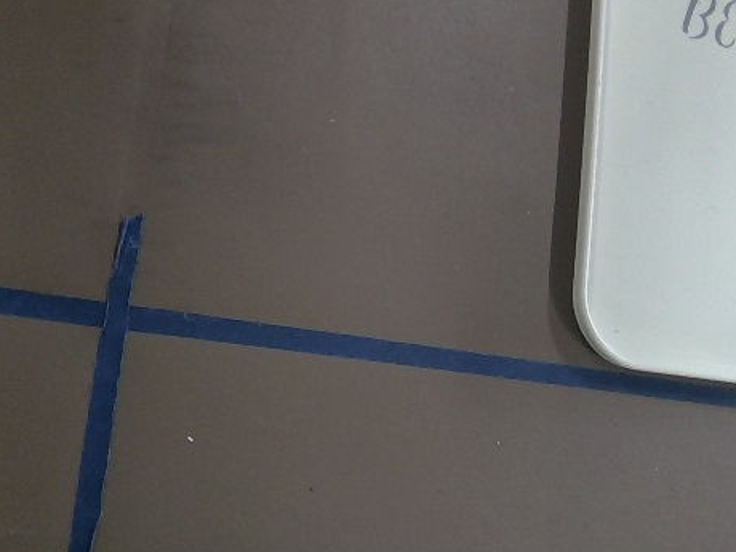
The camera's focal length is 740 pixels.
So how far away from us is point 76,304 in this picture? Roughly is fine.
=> 28 cm.
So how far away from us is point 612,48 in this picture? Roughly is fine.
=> 38 cm.
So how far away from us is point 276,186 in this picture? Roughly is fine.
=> 31 cm.
